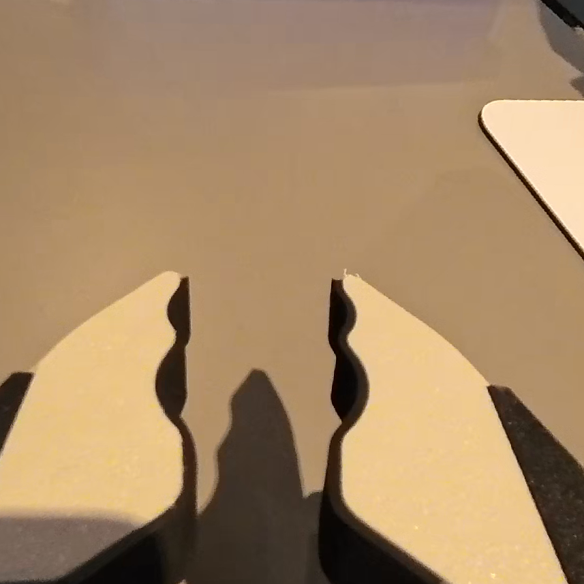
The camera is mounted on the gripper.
Which is at less depth: the bare grey table at 29,121 or pixel 398,317?
=> pixel 398,317
Which is at less depth: pixel 200,100 or pixel 575,396?
=> pixel 575,396
Which is at less depth: pixel 238,348 or pixel 3,31?
=> pixel 238,348
Which is at less depth: pixel 125,273 or pixel 562,150?
=> pixel 125,273
